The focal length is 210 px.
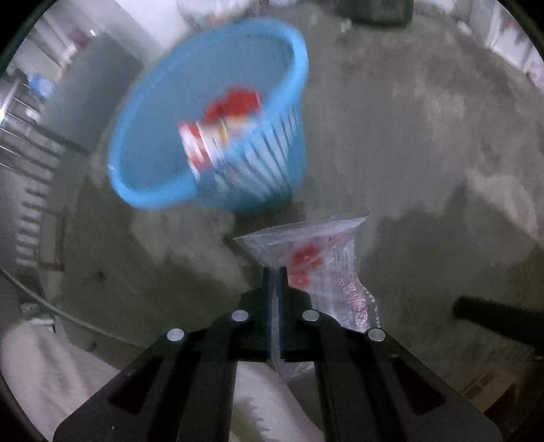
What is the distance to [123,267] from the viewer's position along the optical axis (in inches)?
14.51

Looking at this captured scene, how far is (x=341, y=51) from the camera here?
1.028 feet

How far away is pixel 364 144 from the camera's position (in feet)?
0.864

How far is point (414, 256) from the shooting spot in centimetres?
21.9

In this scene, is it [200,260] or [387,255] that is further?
[200,260]

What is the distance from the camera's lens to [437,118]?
237 mm

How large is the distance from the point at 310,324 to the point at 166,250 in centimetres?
33.0

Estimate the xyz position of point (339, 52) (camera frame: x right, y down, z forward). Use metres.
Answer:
(0.131, -0.364, 0.314)

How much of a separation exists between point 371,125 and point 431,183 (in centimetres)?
12.1

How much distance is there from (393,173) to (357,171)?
0.051m

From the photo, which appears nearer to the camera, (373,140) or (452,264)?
(452,264)

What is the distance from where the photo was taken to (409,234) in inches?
8.90

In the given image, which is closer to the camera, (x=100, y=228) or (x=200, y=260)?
(x=200, y=260)

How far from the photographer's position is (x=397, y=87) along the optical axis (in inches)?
10.42

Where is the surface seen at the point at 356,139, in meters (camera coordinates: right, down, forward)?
(0.114, -0.124, 0.268)

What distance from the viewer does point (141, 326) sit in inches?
12.77

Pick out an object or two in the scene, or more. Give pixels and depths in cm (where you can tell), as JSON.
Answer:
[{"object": "concrete floor", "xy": [408, 142], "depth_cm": 24.5}, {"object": "blue basket", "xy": [204, 119]}, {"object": "clear plastic wrapper", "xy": [316, 261]}]

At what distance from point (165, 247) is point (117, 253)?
179mm
